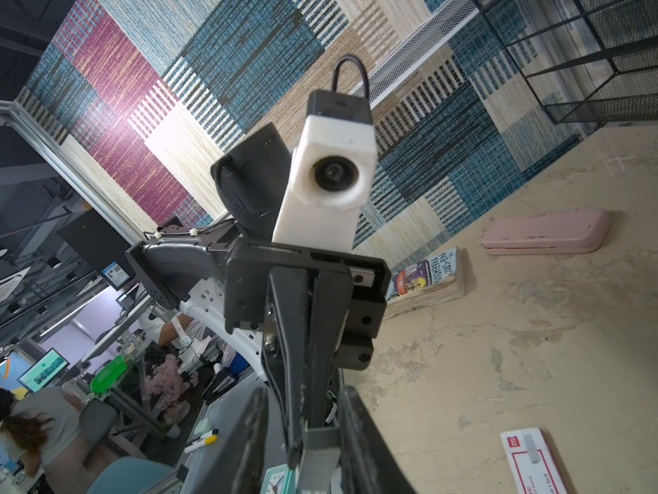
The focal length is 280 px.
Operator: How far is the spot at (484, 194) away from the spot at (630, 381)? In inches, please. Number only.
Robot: 20.0
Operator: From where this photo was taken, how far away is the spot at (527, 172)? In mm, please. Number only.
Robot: 727
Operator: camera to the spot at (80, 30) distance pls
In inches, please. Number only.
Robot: 22.5
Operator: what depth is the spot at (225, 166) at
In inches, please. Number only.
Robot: 8.2
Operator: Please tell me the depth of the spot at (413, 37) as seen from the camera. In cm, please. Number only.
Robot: 59.1
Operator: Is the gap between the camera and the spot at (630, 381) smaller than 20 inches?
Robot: yes
